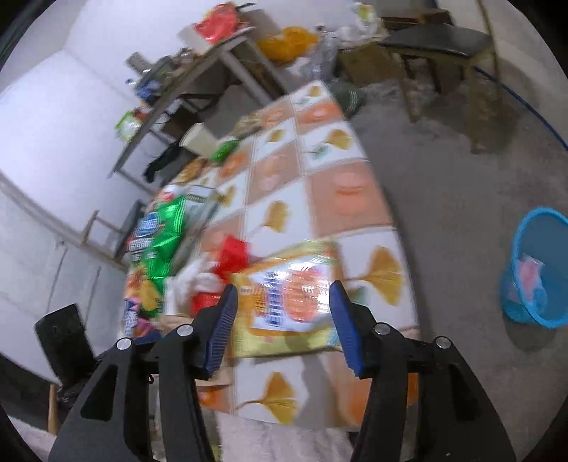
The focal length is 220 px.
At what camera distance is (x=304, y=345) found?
15.7 cm

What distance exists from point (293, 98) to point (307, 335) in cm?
46.4

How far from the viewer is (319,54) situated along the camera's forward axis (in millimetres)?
966

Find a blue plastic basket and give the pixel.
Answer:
[540,270]

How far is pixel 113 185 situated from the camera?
1.505m

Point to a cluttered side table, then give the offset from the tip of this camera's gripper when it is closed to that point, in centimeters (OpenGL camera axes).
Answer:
[199,71], offset (-35.7, 74.0, -56.6)

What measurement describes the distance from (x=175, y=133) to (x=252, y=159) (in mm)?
1804

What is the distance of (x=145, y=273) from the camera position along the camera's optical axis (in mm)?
296

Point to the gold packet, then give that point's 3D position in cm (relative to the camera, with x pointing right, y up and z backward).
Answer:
(291, 295), at (0.8, -5.0, -17.6)

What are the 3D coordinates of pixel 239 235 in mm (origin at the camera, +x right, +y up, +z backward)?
(-55, -1, -284)

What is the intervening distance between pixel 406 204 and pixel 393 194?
67mm

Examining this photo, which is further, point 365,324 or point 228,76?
point 228,76

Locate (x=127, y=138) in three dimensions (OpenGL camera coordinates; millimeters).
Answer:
(-1020, 638, -1072)

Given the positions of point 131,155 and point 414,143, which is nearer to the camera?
point 414,143

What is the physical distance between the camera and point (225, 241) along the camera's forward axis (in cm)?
22.6

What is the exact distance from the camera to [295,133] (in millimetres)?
337

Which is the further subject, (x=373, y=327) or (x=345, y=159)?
(x=345, y=159)

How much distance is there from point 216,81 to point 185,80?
1.049 meters

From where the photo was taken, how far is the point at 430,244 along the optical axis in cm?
55.3

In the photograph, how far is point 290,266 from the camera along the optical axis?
0.188 metres

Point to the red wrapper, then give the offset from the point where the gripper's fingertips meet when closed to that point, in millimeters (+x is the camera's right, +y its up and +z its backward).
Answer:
(233, 256), offset (-51, 15, -90)
